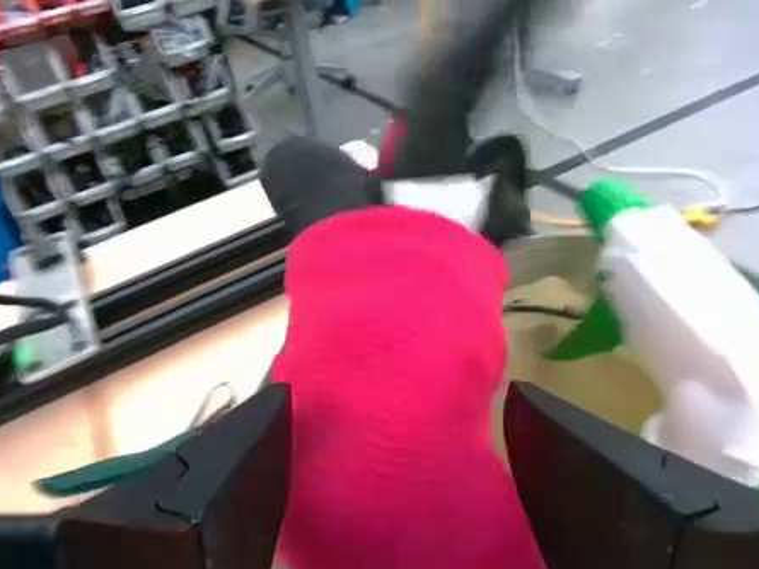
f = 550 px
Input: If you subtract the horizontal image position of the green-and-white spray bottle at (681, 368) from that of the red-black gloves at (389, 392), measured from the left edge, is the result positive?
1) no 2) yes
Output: 1
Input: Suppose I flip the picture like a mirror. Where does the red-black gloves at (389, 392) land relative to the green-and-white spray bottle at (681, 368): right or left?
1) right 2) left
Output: 1
